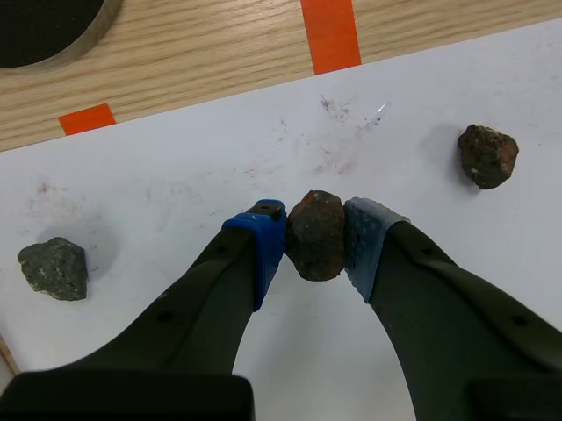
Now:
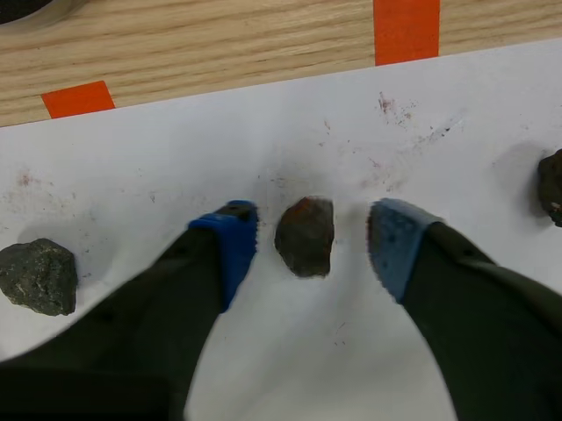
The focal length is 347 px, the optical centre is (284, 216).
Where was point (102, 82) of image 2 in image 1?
[105, 104]
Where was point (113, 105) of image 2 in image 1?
[115, 121]
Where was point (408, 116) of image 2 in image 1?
[346, 111]
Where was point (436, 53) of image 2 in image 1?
[360, 62]
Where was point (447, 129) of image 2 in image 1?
[378, 119]
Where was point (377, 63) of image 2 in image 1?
[315, 73]
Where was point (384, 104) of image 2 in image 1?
[325, 104]
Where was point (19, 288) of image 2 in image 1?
[41, 272]
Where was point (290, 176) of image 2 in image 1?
[259, 167]
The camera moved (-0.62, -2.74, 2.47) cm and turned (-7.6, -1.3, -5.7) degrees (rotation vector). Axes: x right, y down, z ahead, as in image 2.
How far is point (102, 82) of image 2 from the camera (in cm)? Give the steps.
In image 1: (105, 104)
Lens distortion: small
With the camera's turn undone = (105, 104) rotated by (7.6, 1.3, 5.7) degrees = (120, 34)
Parallax in y = 34 - 82 = -48 px
Pixels from centre = 34 - 216 = -182 px
Depth = (focal length · move down - pixels from centre · move ahead) / parallax = (347 · (-2.74) - (-182) · 2.47) / (-48) = (-950.78 - (-449.54)) / (-48) = -501.24 / (-48) = 10.4 cm
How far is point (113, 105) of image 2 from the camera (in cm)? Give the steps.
In image 1: (115, 121)
Lens distortion: small
With the camera's turn undone = (115, 121) rotated by (7.6, 1.3, 5.7) degrees = (129, 54)
Parallax in y = 54 - 105 = -51 px
Pixels from centre = 54 - 216 = -162 px
Depth = (focal length · move down - pixels from centre · move ahead) / parallax = (347 · (-2.74) - (-162) · 2.47) / (-51) = (-950.78 - (-400.14)) / (-51) = -550.64 / (-51) = 10.8 cm
